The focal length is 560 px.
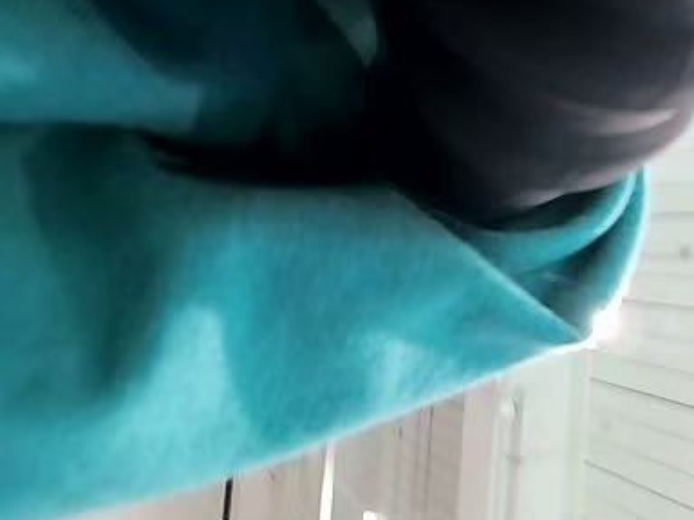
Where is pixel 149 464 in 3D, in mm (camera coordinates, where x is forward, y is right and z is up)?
(84, -28, -29)

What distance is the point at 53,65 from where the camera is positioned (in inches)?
3.00

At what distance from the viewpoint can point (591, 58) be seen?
0.257 ft

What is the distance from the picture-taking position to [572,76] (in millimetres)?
80

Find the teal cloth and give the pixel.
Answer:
(40, 213)

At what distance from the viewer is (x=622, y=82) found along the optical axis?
0.264 feet

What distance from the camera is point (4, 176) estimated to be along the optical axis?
8.0 cm

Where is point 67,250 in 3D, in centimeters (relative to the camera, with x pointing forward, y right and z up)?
(8.0, -3.9, 0.2)

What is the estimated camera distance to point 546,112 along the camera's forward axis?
0.274 feet

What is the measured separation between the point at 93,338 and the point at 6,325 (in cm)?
1.1

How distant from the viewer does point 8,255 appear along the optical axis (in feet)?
0.258

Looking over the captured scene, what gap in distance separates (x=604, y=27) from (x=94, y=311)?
0.264ft

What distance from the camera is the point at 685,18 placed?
7.2 cm

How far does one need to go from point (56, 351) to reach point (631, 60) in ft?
0.296
